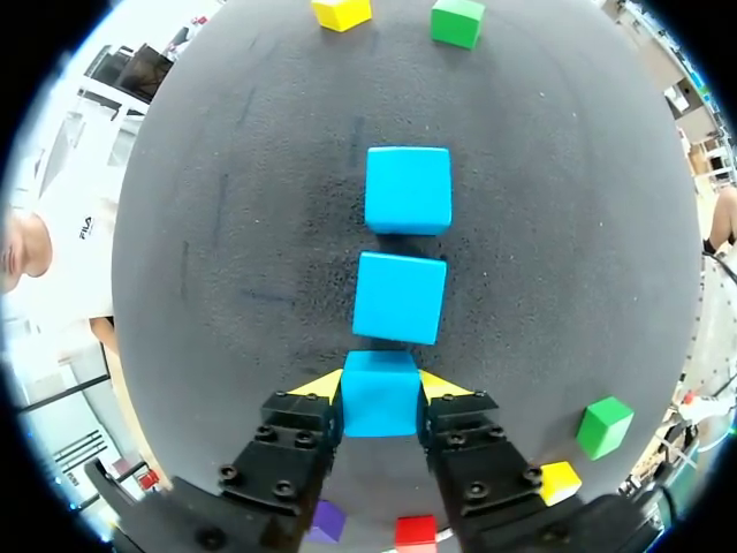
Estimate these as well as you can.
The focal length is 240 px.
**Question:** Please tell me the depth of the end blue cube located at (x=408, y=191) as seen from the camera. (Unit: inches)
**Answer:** 3.2in or so.

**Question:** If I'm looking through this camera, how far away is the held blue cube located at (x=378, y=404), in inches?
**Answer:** That's 3.5in.

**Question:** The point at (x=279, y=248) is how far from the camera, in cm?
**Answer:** 11.9cm or so.

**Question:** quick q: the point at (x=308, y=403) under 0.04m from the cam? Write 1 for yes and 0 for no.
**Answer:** 0

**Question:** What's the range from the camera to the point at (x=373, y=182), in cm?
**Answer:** I'd estimate 8.3cm.

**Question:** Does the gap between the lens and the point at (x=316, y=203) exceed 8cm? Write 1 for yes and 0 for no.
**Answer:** 1

